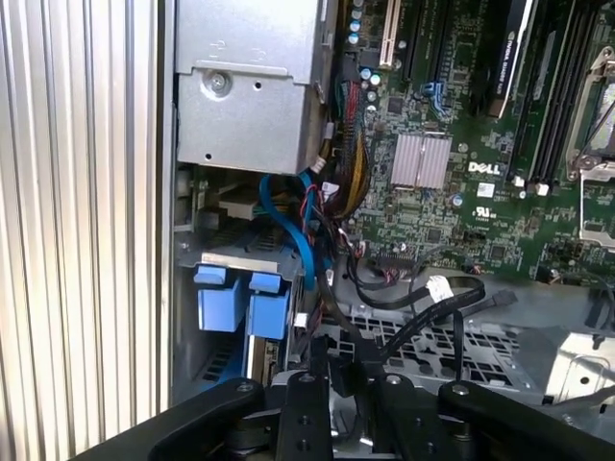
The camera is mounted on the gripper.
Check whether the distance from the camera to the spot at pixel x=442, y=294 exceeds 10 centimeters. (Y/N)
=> Y.
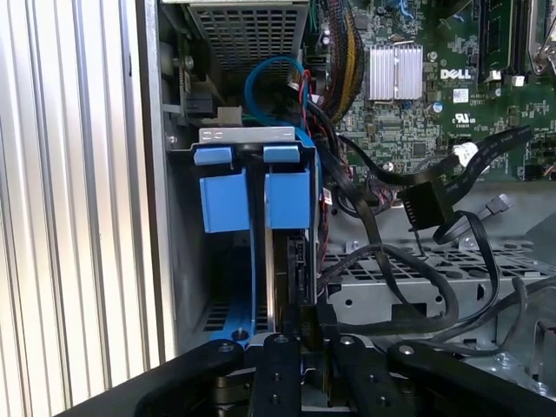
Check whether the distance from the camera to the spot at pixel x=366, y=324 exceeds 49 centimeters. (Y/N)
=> N.
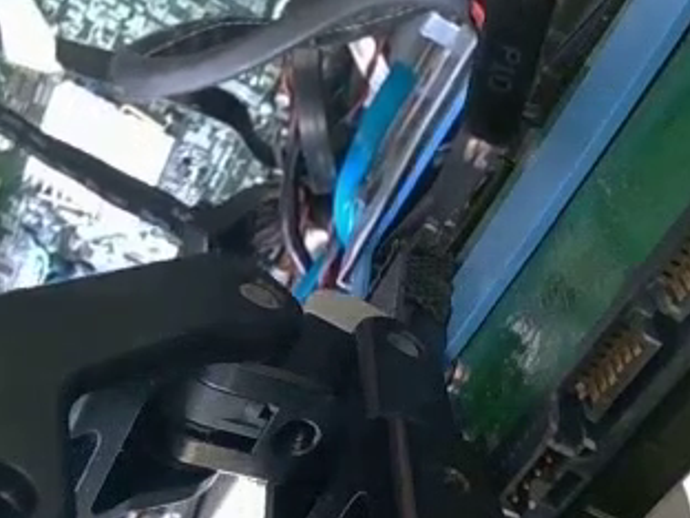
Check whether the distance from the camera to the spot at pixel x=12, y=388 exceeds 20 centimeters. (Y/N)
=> N.
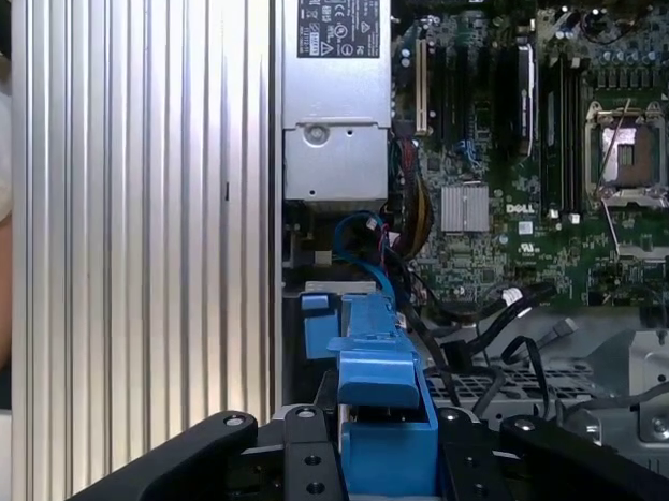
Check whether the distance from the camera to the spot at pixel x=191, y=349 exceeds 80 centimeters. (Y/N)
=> N.
